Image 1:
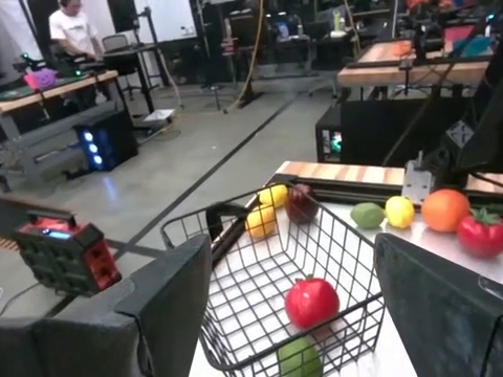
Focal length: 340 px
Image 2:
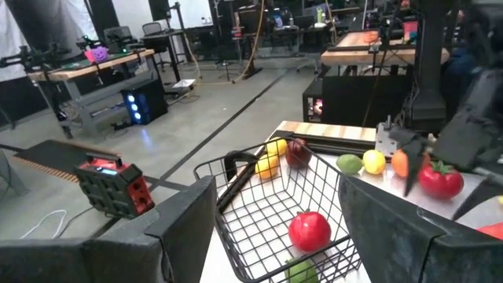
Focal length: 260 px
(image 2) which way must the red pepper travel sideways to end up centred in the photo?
left
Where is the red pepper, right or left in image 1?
right
